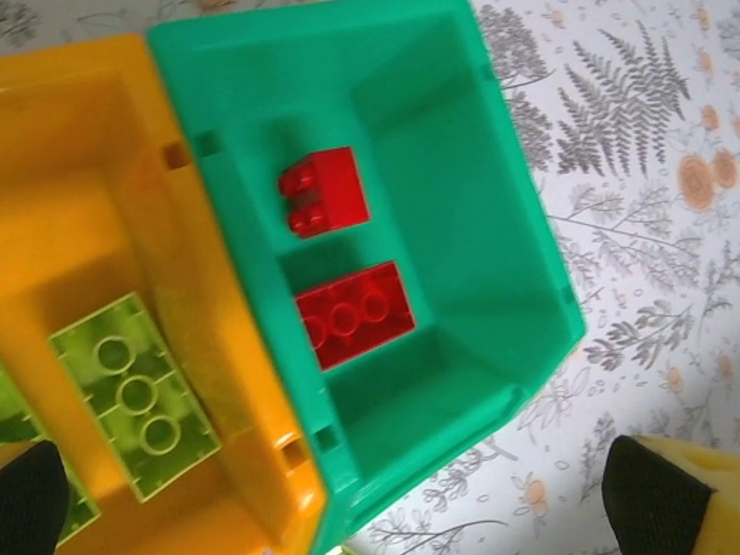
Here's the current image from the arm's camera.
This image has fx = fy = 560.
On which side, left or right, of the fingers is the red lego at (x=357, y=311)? Right
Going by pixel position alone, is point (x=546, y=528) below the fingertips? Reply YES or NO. YES
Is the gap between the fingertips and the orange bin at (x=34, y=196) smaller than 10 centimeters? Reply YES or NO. NO
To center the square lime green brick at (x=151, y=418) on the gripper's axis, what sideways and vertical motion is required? Left 61 millimeters; down 60 millimeters
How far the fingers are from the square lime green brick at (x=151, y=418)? 116 millimeters
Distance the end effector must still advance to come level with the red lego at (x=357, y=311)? 129 millimeters
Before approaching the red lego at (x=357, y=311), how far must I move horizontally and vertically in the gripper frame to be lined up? Right 12 millimeters; down 47 millimeters
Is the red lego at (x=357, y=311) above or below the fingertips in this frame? Above
